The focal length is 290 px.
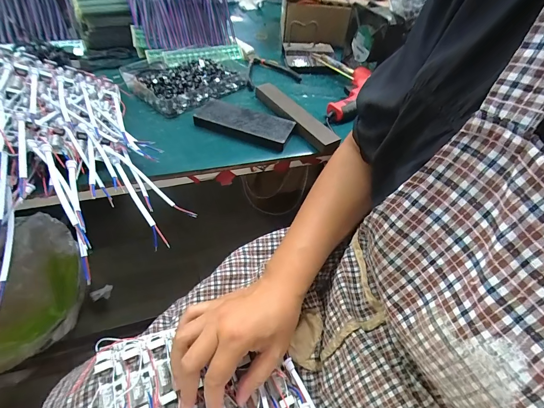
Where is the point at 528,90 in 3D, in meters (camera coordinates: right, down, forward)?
(0.140, -0.062, 0.160)

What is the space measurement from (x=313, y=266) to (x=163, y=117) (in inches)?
13.00

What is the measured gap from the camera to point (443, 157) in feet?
0.61

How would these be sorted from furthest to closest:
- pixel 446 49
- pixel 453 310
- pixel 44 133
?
1. pixel 44 133
2. pixel 446 49
3. pixel 453 310

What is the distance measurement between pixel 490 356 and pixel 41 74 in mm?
559

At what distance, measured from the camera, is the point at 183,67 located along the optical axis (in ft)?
1.78

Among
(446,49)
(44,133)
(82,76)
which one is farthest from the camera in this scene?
(82,76)

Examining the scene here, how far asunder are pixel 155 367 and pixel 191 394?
2.32 inches

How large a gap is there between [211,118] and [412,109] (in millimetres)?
304

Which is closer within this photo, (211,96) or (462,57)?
(462,57)

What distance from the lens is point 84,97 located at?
0.41 m

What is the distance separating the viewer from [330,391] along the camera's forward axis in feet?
0.95

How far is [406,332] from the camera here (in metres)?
0.21

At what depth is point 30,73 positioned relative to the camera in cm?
39.1

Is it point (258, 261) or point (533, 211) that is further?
point (258, 261)

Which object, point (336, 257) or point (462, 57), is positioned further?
point (336, 257)

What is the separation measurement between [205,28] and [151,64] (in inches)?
8.42

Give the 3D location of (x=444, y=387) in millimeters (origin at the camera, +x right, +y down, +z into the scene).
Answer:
(116, 123, 196)

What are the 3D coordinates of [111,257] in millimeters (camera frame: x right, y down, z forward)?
(-536, 180, 972)

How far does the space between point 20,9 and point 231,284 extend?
2.265 ft

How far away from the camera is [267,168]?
1.480 ft

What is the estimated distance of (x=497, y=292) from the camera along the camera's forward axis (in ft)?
0.52

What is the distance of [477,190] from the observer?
0.18 m
